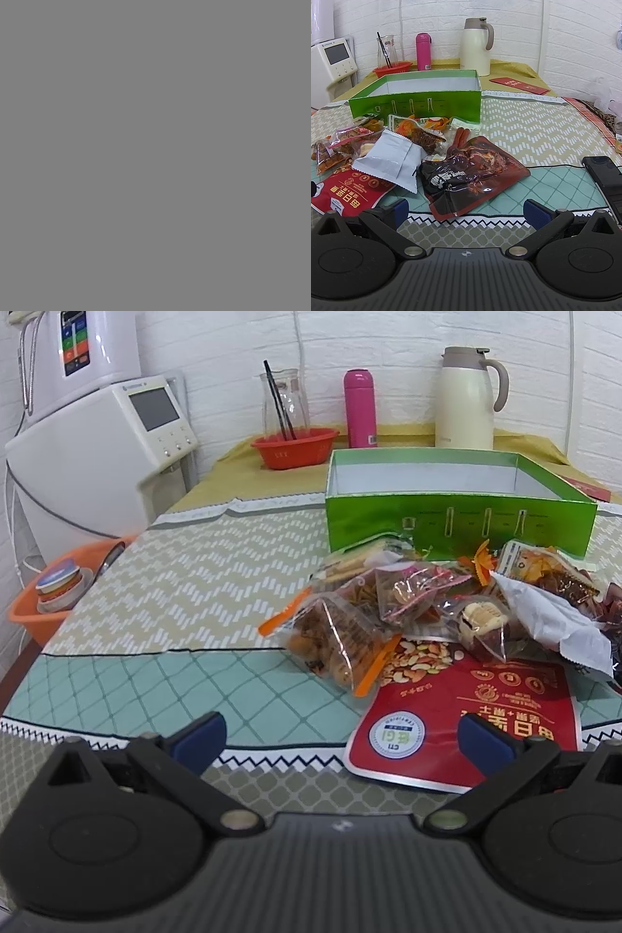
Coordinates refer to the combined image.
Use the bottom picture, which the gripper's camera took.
From the camera's viewpoint, the closer of the red nut bag at (443, 710) and the red bowl at (294, 447) is the red nut bag.
From the camera's viewpoint, the closer of the surface at (484, 712) and the surface at (411, 477) is the surface at (484, 712).
From the camera's viewpoint, the closer of the surface at (310, 388) and the surface at (44, 589) is the surface at (44, 589).
From the camera's viewpoint, the closer of the surface at (242, 389) and the surface at (576, 684) is the surface at (576, 684).
From where the picture was taken, the surface at (403, 739) is about 17.5 cm away.
